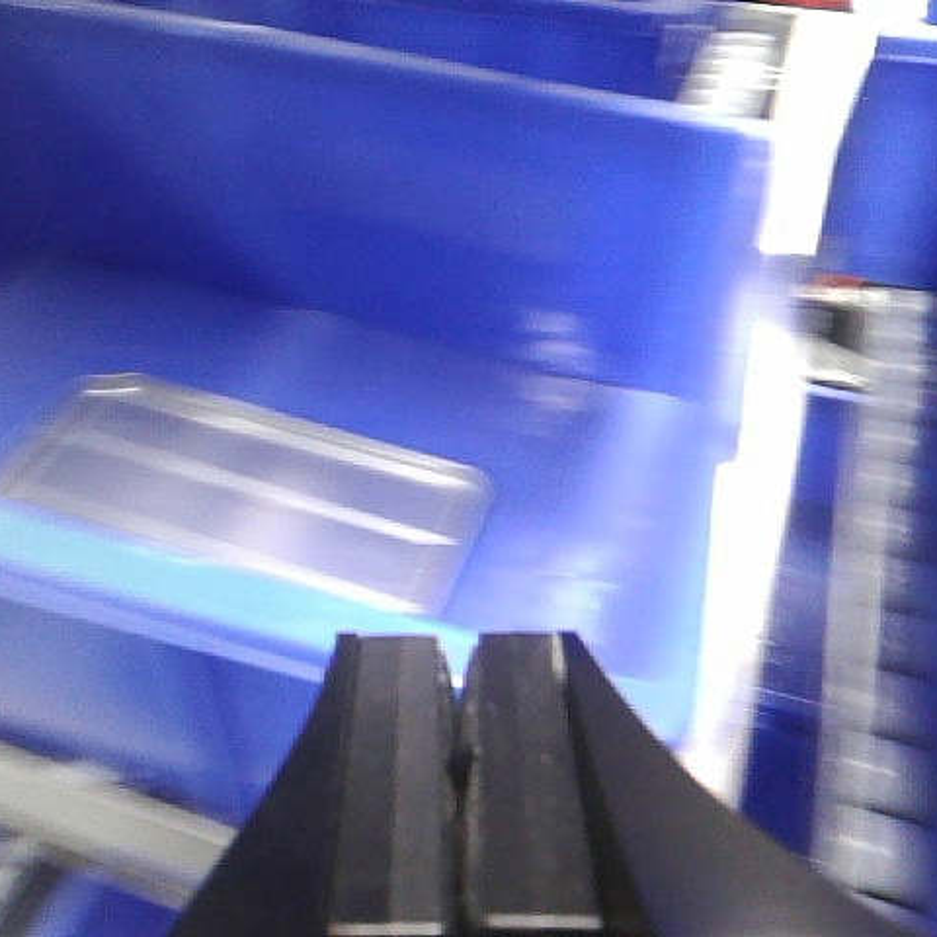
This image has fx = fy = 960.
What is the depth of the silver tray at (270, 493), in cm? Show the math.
Physical size ≈ 24.1 cm
Endpoints: (45, 429), (468, 549)
Size in the image = √((468 − 45)² + (549 − 429)²) = 440 px
Distance = focal length × physical size / size in the image = 960 × 24.1 / 440 = 52.6 cm
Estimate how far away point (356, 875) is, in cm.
7.6
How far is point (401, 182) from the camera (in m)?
0.53
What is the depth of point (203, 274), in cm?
61.4
